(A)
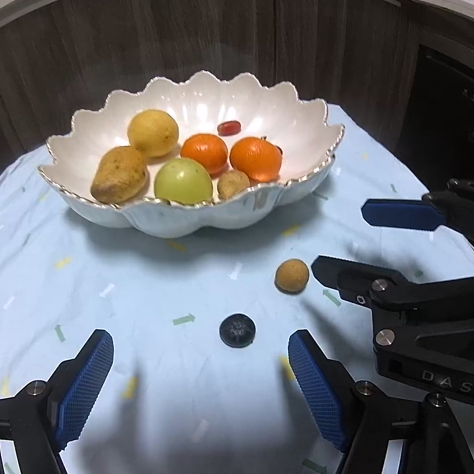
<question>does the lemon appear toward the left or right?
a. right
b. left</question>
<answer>b.</answer>
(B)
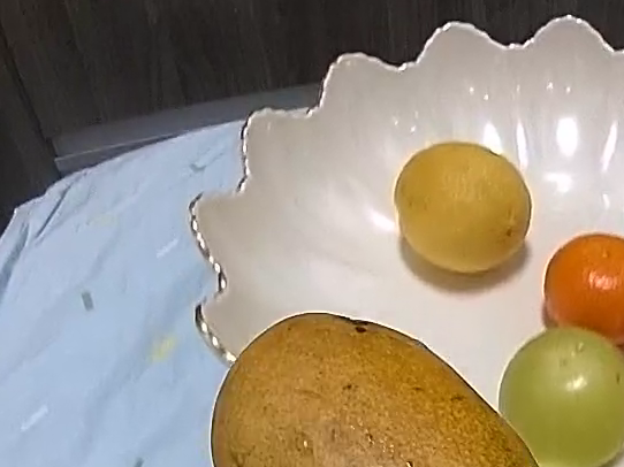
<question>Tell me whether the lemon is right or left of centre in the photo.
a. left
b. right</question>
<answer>b.</answer>
